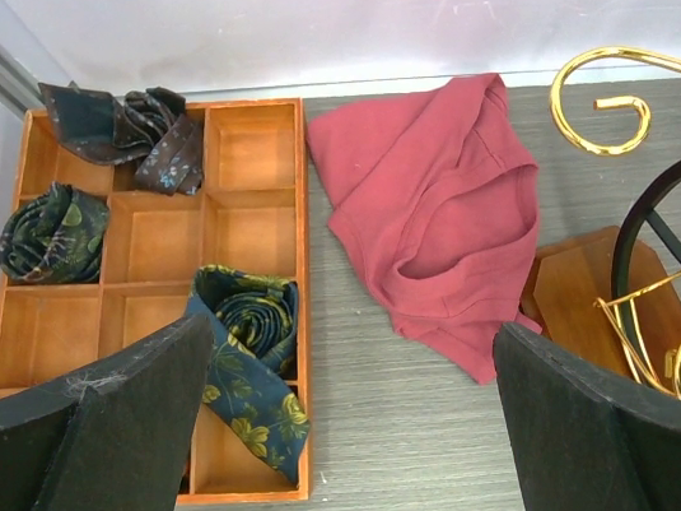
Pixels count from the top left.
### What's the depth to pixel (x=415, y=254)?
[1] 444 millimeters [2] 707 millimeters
1

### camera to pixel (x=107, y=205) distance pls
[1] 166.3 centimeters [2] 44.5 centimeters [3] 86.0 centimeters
2

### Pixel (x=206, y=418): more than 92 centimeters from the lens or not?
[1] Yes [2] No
2

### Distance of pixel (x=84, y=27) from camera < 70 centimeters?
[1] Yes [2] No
1

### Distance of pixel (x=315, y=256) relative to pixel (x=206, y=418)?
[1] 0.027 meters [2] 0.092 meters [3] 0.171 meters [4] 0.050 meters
3

